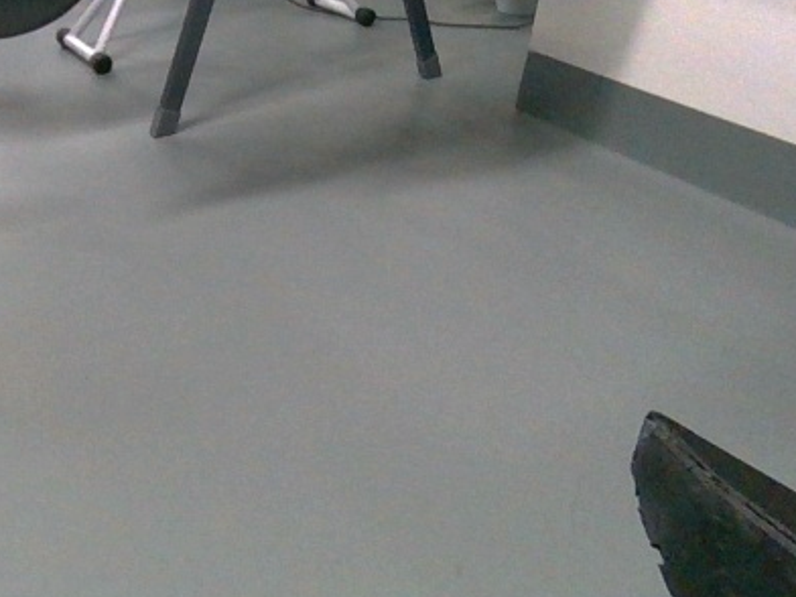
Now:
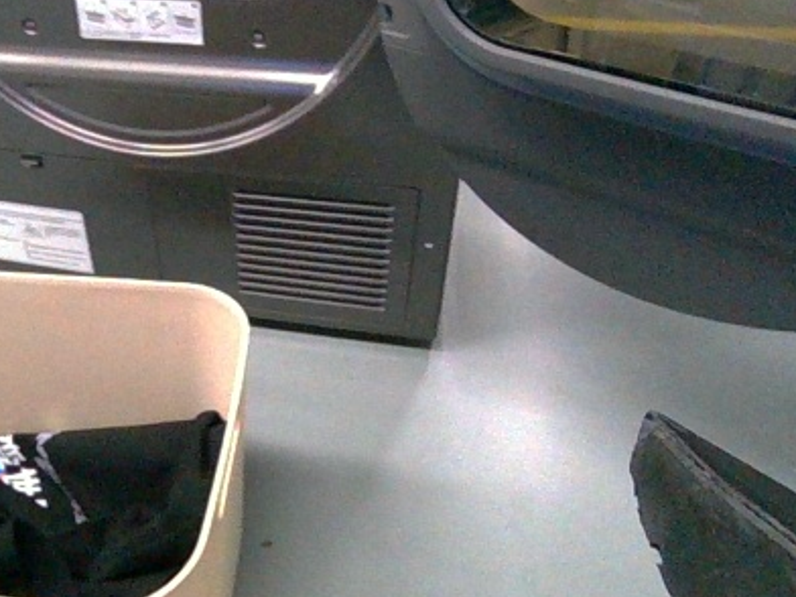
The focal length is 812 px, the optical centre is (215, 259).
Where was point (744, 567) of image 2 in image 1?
on the gripper
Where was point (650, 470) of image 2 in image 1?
on the gripper
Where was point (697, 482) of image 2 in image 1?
on the gripper
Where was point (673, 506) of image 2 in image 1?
on the gripper
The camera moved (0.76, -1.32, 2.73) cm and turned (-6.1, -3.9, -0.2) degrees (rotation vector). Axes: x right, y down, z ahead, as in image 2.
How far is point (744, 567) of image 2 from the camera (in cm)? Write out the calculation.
Match in image 1: it moves with the camera, so can't triangulate
Estimated depth ≈ 8.1 cm
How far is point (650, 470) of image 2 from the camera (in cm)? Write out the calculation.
Match in image 1: it moves with the camera, so can't triangulate
Estimated depth ≈ 9.5 cm
